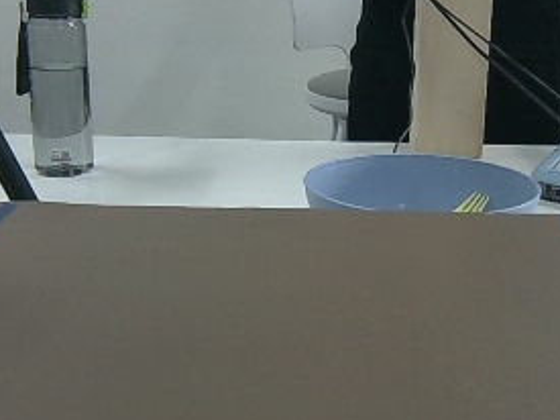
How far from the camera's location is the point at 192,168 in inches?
47.39

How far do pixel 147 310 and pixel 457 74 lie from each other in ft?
2.653

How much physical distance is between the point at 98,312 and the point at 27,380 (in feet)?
0.249

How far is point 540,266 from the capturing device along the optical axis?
1.884 ft

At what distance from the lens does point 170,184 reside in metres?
1.131

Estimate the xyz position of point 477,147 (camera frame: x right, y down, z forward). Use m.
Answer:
(0.265, -0.084, 1.257)

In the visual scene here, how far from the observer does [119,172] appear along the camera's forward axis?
3.868 feet

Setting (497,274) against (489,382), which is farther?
(497,274)

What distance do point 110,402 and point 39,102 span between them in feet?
2.568

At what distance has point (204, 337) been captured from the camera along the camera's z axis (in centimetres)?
48.0

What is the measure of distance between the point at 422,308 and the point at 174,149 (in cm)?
82.5

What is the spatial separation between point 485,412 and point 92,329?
203mm

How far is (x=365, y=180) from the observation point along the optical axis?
0.851 meters

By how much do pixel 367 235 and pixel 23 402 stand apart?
0.278m

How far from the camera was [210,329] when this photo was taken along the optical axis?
0.488 metres

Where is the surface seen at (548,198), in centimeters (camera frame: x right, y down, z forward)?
(31.2, -1.3, 107.7)

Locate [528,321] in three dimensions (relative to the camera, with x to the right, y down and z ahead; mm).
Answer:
(133, 59, 496)

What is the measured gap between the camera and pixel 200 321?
1.637ft

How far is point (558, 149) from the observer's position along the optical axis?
117.8cm
